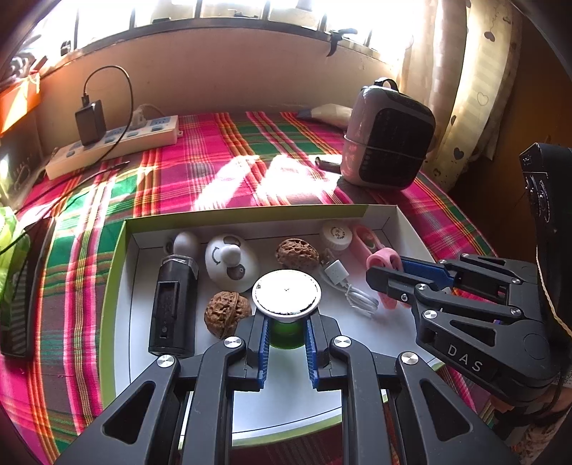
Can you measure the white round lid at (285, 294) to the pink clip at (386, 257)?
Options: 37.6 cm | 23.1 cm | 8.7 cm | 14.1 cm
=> 8.7 cm
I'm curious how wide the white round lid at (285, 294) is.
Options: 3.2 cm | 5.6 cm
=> 3.2 cm
